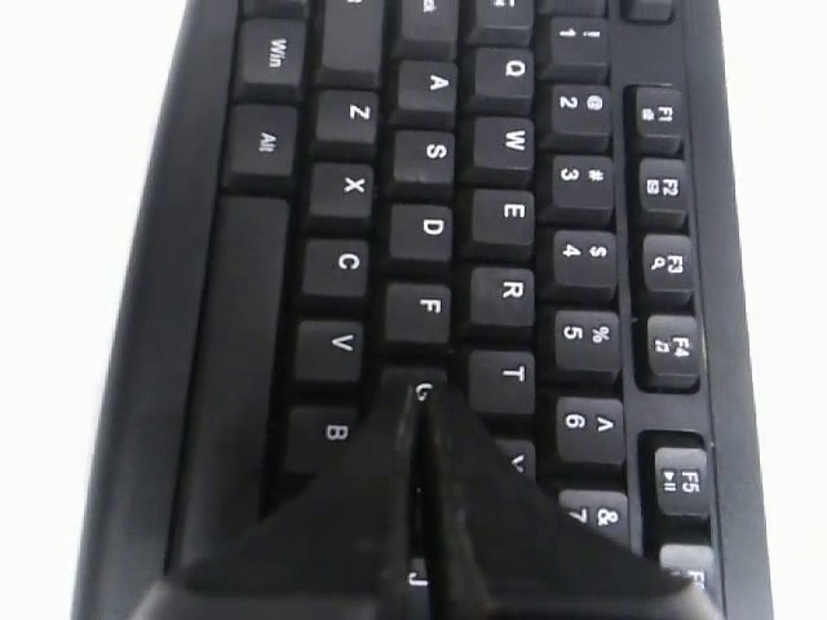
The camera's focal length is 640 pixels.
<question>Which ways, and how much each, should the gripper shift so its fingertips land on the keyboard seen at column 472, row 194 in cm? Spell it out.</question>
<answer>right by one centimetre, up by four centimetres, forward by five centimetres</answer>
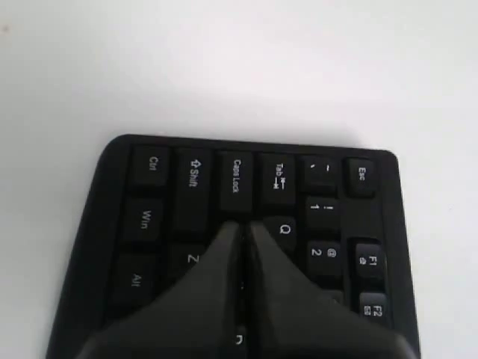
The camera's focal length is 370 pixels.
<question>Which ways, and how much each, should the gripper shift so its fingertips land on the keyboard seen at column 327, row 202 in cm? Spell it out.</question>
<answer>right by four centimetres, up by zero centimetres, forward by four centimetres</answer>
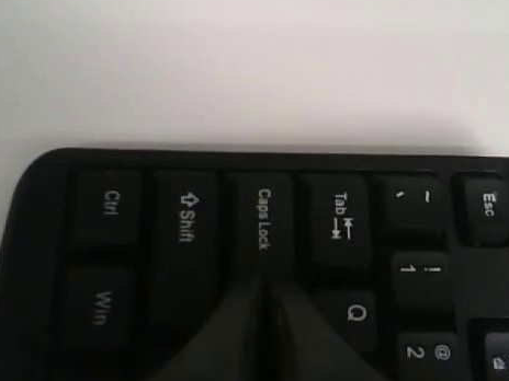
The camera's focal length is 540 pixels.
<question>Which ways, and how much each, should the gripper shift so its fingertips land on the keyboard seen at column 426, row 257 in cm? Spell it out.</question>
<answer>right by four centimetres, up by one centimetre, forward by two centimetres</answer>
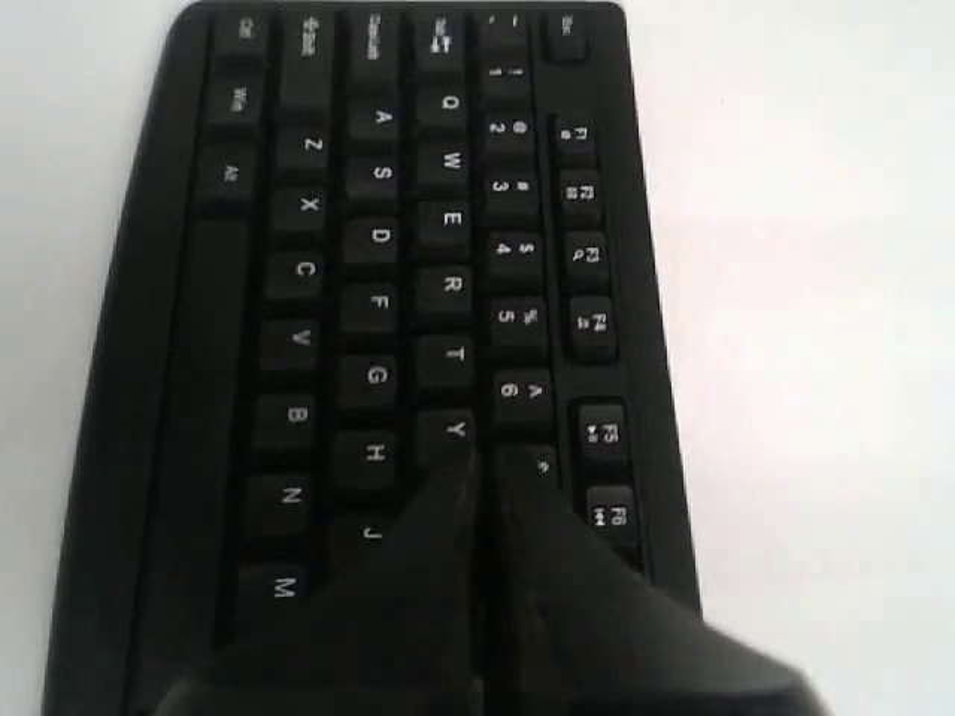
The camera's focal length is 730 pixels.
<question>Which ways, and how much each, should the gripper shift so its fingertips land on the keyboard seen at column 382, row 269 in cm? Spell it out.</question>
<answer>left by two centimetres, up by two centimetres, forward by eight centimetres</answer>
